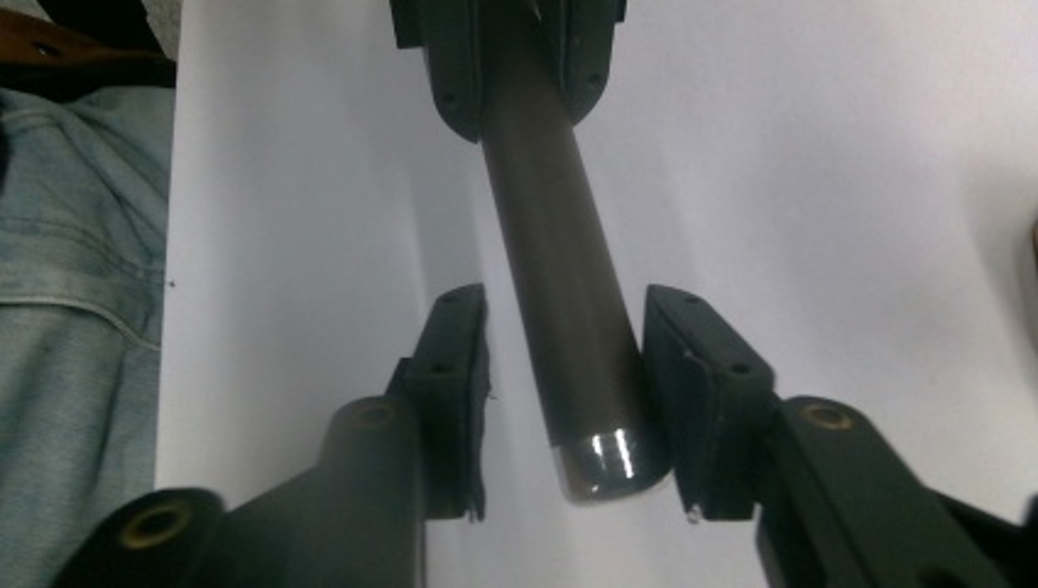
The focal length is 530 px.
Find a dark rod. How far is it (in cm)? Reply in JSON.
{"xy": [603, 427], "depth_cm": 8.9}
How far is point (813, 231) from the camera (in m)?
0.190
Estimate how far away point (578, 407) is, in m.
0.091
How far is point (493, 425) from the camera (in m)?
0.169
